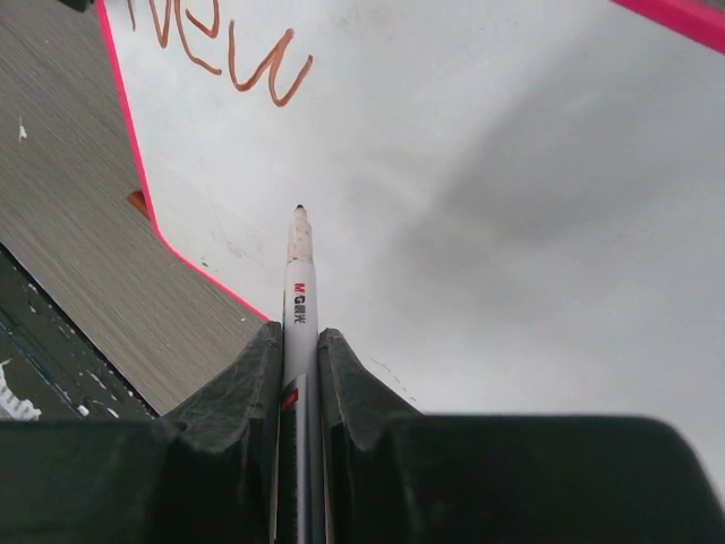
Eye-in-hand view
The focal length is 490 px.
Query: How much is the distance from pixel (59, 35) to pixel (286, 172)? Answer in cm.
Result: 32.0
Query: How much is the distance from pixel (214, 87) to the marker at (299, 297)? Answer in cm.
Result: 13.0
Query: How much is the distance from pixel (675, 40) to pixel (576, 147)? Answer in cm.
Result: 3.6
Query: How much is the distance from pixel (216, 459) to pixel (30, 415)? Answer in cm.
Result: 53.4
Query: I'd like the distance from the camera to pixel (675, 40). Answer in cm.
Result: 12.0
